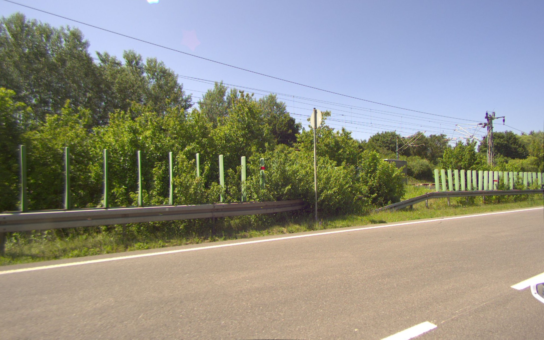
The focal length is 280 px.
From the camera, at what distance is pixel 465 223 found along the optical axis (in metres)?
8.42

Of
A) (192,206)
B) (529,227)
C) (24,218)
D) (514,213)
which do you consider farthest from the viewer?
(514,213)

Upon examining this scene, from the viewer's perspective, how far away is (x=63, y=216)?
5320 millimetres

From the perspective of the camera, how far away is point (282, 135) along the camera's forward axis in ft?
153

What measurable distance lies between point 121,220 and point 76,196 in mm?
3165

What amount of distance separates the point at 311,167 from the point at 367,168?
5.12 m

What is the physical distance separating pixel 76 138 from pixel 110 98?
33.9m

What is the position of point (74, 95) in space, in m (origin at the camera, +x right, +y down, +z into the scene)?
(-22.54, -8.33, 31.52)

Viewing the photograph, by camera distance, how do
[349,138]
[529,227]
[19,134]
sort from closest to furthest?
1. [19,134]
2. [529,227]
3. [349,138]

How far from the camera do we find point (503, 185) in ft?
63.3

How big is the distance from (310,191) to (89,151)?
21.7 feet

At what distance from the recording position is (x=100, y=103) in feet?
118

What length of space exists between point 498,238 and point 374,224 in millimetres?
2824

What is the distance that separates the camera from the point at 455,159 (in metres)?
21.2

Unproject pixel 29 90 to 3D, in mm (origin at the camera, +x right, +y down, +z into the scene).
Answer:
(-27214, -8721, 31104)

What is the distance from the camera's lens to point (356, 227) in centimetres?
755

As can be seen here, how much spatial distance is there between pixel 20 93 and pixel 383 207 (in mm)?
38571

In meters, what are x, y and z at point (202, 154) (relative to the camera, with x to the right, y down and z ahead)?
(-2.52, -0.59, 9.78)

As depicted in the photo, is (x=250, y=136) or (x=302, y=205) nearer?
(x=302, y=205)

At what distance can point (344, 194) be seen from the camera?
1117 centimetres

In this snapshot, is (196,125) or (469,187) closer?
(196,125)

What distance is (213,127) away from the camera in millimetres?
9860

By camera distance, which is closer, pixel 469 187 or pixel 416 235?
pixel 416 235
